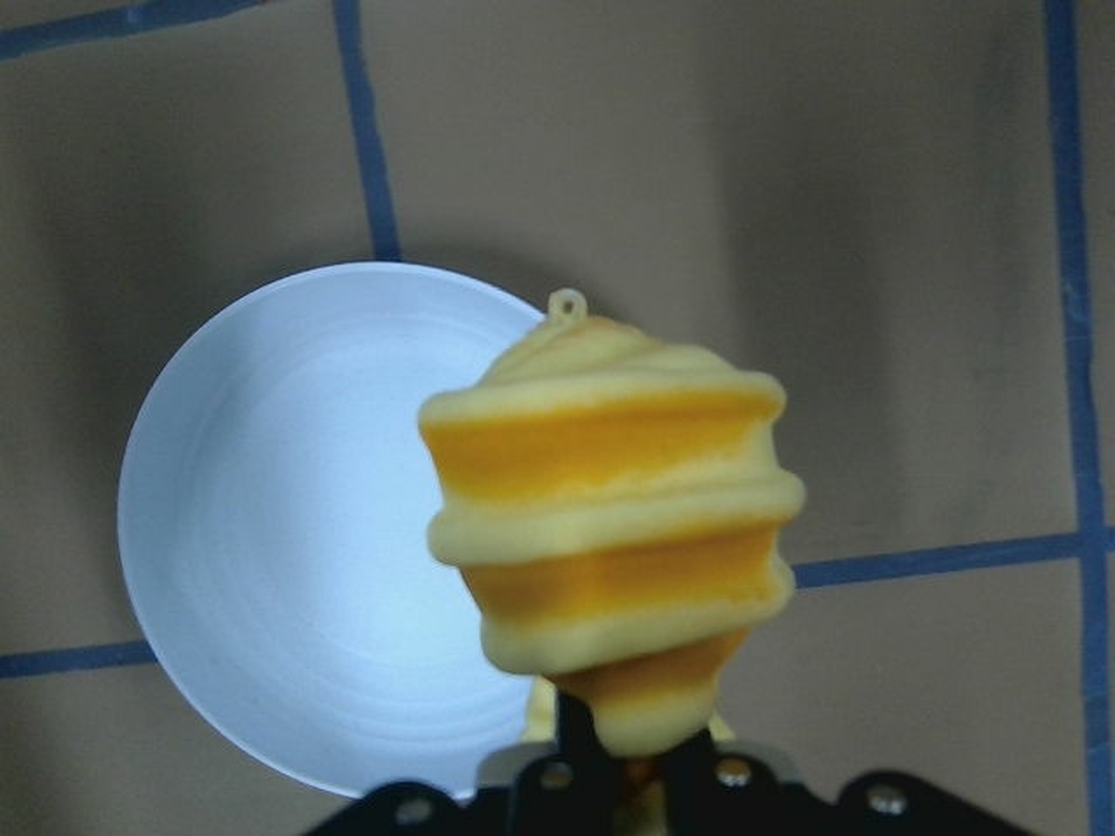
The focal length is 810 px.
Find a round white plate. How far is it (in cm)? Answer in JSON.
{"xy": [297, 605], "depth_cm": 32.2}
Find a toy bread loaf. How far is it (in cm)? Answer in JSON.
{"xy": [617, 495], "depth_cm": 11.7}
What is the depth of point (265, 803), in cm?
34.2
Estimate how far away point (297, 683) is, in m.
0.32
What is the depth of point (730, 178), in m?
0.29
